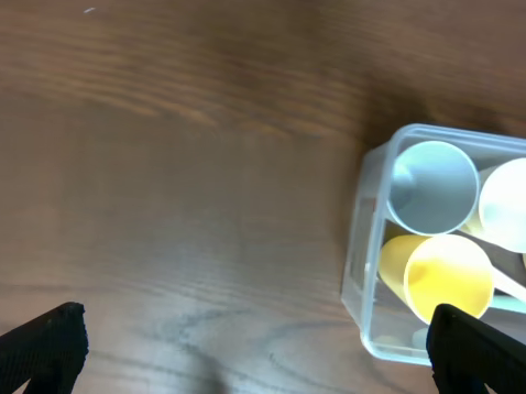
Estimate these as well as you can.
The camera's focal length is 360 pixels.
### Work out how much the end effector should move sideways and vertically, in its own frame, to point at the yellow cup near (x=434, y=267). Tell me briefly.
You'd move 165 mm right and 128 mm down.

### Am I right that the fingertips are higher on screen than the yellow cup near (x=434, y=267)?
No.

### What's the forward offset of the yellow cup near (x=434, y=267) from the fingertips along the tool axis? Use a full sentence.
In the gripper's forward direction, the gap from the tips to the yellow cup near (x=434, y=267) measures 190 mm.

